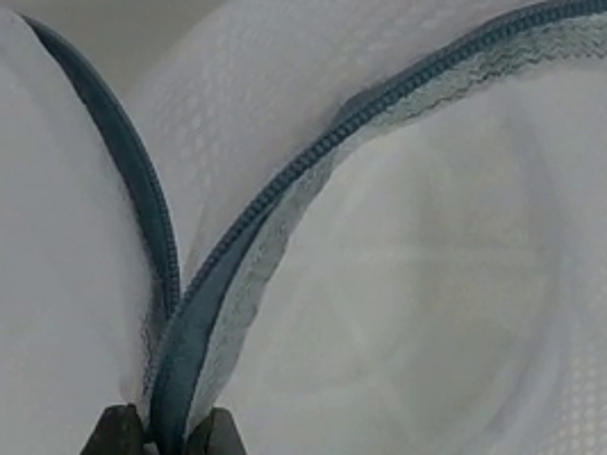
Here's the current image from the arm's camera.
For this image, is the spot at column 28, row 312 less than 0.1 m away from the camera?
No
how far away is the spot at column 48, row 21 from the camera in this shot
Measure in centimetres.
Estimated at 24 cm.
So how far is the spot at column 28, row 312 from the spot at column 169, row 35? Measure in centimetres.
approx 9 cm
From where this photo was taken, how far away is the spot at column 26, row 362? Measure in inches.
It's roughly 9 in from the lens.
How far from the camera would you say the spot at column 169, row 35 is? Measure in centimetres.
25 cm, roughly.
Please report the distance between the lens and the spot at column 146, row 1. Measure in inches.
About 10 in from the camera.
